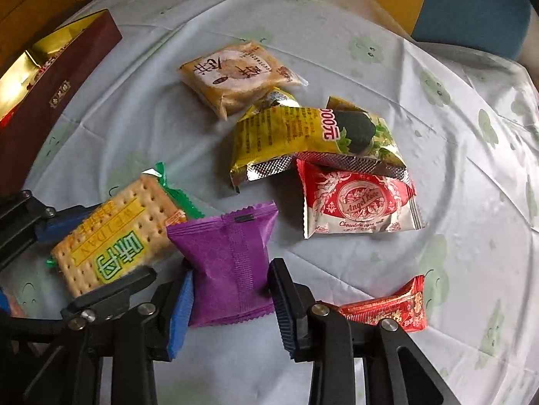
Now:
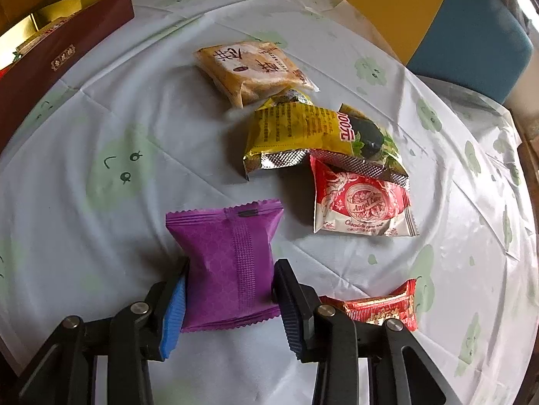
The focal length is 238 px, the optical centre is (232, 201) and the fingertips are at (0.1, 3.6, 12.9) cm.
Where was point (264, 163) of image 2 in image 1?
[250, 174]
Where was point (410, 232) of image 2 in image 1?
[415, 224]
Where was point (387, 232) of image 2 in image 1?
[389, 228]
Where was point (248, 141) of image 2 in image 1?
[233, 153]
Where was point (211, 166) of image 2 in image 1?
[203, 182]
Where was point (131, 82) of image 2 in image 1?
[124, 108]
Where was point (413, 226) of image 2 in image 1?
[418, 218]
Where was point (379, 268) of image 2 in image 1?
[383, 265]
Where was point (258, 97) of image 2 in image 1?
[243, 105]
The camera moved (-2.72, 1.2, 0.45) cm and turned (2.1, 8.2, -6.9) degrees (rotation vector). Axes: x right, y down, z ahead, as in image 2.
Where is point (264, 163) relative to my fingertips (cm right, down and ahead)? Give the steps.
Same point in image 1: (250, 174)
Lens distortion: small
With the camera's turn undone = (250, 174) rotated by (-2.1, -8.2, 6.9) degrees = (219, 183)
Disparity in x = 219 − 264 = -45 px
Pixels from centre = 219 − 232 = -13 px
Depth = (focal length × move right − pixels from centre × move ahead) / disparity = (238 × (-2.72) − (-13) × 0.45) / (-45) = (-647.36 − (-5.85)) / (-45) = -641.51 / (-45) = 14.3 cm
Right of the camera = (x − centre x) × depth / focal length = (264 − 232) × 14.3 / 238 = 1.9 cm
Down from the camera = (y − centre y) × depth / focal length = (163 − 201) × 14.3 / 238 = -2.3 cm
From the fingertips = (right, down, depth) − fingertips = (1.9, -2.3, 14.3) − (0.1, 3.6, 12.9) = (1.8, -5.9, 1.4) cm
Between the fingers? no
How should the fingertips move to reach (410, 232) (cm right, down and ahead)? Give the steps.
Same point in image 1: (415, 224)
Lens distortion: too large to triangulate
Depth by eye ≈ 13.8 cm
Right of the camera ≈ 13.2 cm
Down from the camera ≈ 2.3 cm
From the fingertips = (right, down, depth) − fingertips = (13.2, 2.3, 13.8) − (0.1, 3.6, 12.9) = (13.1, -1.3, 0.9) cm
Between the fingers? no
